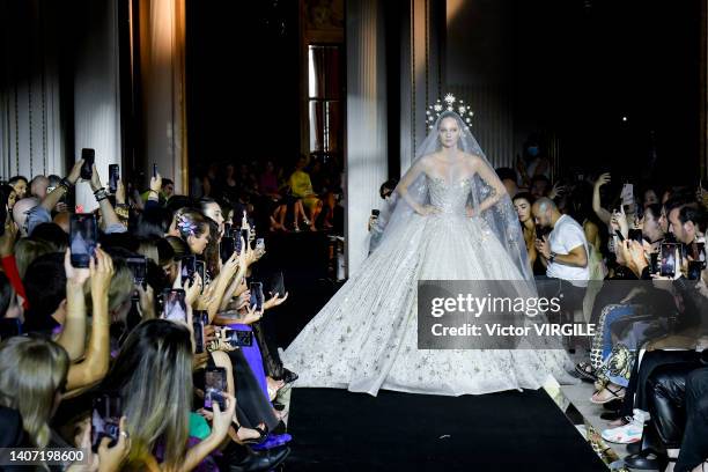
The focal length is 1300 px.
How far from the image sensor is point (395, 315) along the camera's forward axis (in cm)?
756

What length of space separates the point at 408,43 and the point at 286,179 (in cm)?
903

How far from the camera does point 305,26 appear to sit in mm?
22641

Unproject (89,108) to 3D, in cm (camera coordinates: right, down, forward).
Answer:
(-233, -113, 1146)

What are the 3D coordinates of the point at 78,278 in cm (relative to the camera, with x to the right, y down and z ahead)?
(-79, 12, 373)

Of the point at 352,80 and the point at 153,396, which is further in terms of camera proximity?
the point at 352,80

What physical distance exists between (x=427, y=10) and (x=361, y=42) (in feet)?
2.31

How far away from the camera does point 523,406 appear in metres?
6.84

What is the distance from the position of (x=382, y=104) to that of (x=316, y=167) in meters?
8.48

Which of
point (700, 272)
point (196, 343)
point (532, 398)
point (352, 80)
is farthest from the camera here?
point (352, 80)

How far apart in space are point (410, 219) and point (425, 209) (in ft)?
0.37

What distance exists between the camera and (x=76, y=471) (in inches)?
123

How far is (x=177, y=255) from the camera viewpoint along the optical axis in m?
5.73

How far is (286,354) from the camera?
310 inches

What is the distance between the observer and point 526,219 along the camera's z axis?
920 cm

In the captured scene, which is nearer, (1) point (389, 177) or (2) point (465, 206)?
(2) point (465, 206)

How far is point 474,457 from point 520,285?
2.18 metres

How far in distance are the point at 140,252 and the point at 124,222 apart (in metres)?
2.81

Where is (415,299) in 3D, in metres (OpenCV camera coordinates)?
(0.36, 0.37, 7.57)

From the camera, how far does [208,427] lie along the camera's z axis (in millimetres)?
4230

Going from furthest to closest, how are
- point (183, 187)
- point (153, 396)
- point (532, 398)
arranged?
point (183, 187) → point (532, 398) → point (153, 396)

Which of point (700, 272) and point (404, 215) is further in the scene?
point (404, 215)

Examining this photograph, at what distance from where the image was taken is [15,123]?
1091 cm
